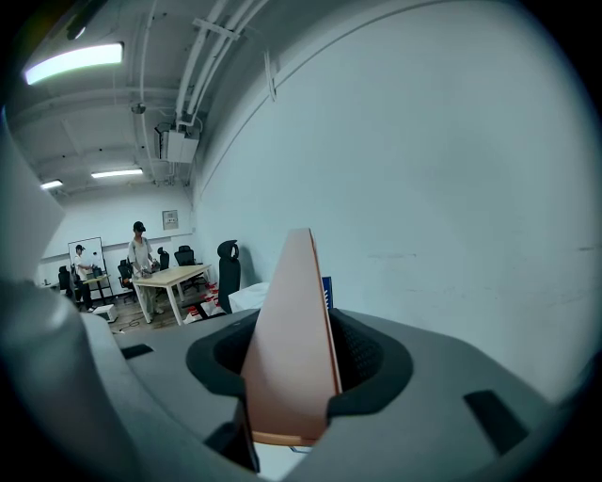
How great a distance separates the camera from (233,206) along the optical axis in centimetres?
130.7

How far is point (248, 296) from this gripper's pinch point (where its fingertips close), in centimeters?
78.3

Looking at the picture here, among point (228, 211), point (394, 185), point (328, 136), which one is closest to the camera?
point (394, 185)

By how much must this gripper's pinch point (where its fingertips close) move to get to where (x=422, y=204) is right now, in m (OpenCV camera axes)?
(0.376, -0.155, 0.237)

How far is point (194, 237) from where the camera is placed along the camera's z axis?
169.79 inches

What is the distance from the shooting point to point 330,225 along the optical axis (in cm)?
58.7

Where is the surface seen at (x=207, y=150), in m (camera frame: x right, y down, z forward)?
(-1.669, -1.595, 2.054)

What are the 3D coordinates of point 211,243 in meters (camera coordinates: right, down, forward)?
(-1.543, 0.084, 2.237)

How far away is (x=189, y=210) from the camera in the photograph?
166.17 inches

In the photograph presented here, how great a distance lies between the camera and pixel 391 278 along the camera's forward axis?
1.393 feet

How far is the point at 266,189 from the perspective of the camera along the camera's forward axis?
34.45 inches

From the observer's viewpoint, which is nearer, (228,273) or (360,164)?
(360,164)

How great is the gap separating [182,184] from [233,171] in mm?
4591

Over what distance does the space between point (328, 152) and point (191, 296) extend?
163.03 inches

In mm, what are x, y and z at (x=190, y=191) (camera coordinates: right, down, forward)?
(-3907, -1676, 4205)

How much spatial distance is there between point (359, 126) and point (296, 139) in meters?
0.337

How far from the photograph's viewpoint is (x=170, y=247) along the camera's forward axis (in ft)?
12.212

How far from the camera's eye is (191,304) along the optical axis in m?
1.154

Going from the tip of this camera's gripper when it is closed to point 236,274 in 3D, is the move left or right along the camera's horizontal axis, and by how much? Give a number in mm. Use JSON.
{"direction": "left", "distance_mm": 462}

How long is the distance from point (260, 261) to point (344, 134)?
0.952 metres

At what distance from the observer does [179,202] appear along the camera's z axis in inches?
155.31

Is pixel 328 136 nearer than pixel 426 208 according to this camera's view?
No

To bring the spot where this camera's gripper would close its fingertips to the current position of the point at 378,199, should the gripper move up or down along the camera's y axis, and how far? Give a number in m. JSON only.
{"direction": "up", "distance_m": 0.187}

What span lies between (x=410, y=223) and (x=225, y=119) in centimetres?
223.6

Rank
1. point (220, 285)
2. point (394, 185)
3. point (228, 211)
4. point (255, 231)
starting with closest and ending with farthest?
point (394, 185) → point (255, 231) → point (220, 285) → point (228, 211)

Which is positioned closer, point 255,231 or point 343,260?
point 343,260

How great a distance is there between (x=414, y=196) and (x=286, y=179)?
0.601 meters
